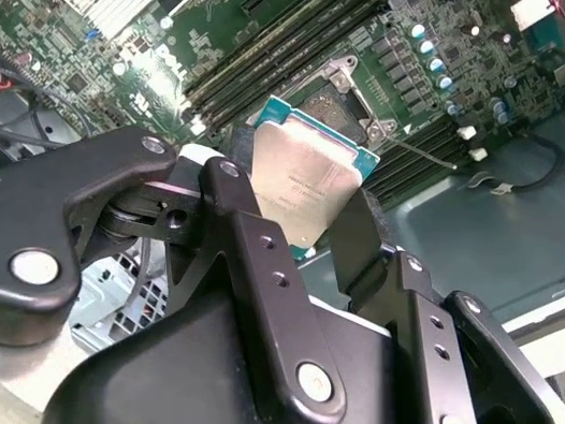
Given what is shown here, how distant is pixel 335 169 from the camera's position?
0.147 metres

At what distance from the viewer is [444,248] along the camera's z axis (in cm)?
28.9

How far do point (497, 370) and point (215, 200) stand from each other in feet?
0.246

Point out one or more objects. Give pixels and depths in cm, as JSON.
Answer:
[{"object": "cpu", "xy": [306, 174], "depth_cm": 14.7}]

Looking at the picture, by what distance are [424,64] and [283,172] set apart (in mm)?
192

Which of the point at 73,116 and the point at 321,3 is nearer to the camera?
the point at 321,3

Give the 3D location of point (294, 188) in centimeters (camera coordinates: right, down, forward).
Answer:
(0.4, -0.8, 14.9)

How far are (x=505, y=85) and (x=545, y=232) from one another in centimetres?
11.1

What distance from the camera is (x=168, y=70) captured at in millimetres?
289

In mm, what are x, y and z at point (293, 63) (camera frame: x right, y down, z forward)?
(7, -100, 286)

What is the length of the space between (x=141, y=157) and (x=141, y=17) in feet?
0.717

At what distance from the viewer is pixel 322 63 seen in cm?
28.7

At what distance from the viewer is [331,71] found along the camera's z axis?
28.7cm

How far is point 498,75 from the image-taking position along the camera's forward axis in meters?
0.294

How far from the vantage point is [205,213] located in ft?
0.328

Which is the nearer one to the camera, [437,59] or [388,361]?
[388,361]

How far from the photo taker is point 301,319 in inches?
2.82
